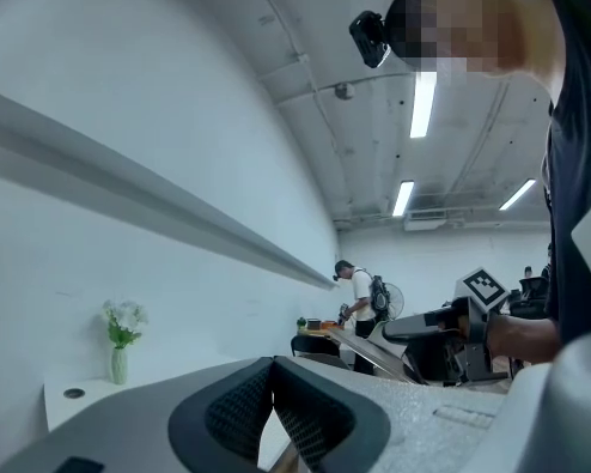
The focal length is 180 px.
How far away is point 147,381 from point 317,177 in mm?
3414

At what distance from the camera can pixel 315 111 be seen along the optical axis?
2.119m

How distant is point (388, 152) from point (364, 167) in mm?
494

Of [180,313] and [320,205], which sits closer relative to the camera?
[180,313]

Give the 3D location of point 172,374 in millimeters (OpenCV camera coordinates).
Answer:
(-532, 594, 540)

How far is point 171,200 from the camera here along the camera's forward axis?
715 mm

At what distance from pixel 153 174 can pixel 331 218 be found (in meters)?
4.331

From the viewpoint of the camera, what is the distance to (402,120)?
2290 mm

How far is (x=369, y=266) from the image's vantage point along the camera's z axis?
4535 mm

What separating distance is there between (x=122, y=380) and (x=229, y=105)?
4.982 feet

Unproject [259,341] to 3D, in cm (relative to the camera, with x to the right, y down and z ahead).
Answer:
(-27.0, 80.7, 121.6)

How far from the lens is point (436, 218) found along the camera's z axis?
395.4 centimetres

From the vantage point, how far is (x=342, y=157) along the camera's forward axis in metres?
3.023

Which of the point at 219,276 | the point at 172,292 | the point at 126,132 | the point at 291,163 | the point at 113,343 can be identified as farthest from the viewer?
the point at 291,163

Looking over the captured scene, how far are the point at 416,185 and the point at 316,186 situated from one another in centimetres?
224.9

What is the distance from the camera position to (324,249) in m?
3.171

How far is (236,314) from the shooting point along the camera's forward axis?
104.7 centimetres

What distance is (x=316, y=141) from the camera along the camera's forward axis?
8.393 ft

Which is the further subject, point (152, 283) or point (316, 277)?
point (316, 277)

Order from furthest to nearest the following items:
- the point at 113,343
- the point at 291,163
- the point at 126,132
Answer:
1. the point at 291,163
2. the point at 126,132
3. the point at 113,343

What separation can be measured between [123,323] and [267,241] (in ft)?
3.299

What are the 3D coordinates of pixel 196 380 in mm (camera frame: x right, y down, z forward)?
(-46, 67, 61)

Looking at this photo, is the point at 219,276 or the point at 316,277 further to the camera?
the point at 316,277
